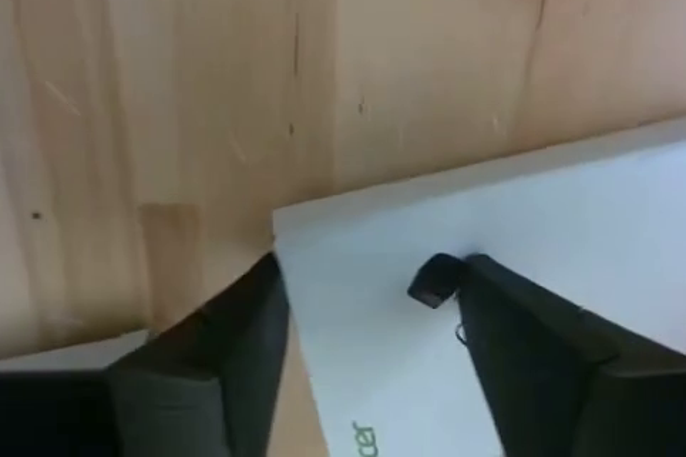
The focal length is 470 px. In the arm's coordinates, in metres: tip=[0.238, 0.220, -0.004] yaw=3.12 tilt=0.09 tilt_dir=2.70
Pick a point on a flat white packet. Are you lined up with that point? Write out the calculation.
Flat white packet: at (555, 242)
Where the gripper would land: (384, 279)
Error right in the image ≈ 0.037 m
Error up in the image ≈ 0.011 m
Image right, in the arm's axes = (cos(yaw), sin(yaw)) = (cos(3.12), sin(3.12)) = (-1.000, 0.022)
Image up, in the arm's axes = (-sin(yaw), cos(yaw)) = (-0.022, -1.000)
Move = error right × image right + error up × image up = 0.037 × (-1.000, 0.022) + 0.011 × (-0.022, -1.000) = (-0.037, -0.010) m
New position = tip + move = (0.238, 0.220) + (-0.037, -0.010) = (0.201, 0.210) m
Length of the move = √((-0.037)² + (-0.010)²) = 0.038 m
Lined up (within 0.02 m)? 0.038 ≥ 0.02, so no
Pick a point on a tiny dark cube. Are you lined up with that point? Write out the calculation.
Tiny dark cube: at (431, 286)
Where the gripper would land: (384, 279)
Error right in the image ≈ 0.008 m
Error up in the image ≈ 0.003 m
Image right, in the arm's axes = (cos(yaw), sin(yaw)) = (cos(3.12), sin(3.12)) = (-1.000, 0.022)
Image up, in the arm's axes = (-sin(yaw), cos(yaw)) = (-0.022, -1.000)
Move = error right × image right + error up × image up = 0.008 × (-1.000, 0.022) + 0.003 × (-0.022, -1.000) = (-0.008, -0.003) m
New position = tip + move = (0.238, 0.220) + (-0.008, -0.003) = (0.230, 0.217) m
Length of the move = √((-0.008)² + (-0.003)²) = 0.009 m
Lined up (within 0.02 m)? 0.009 < 0.02, so yes
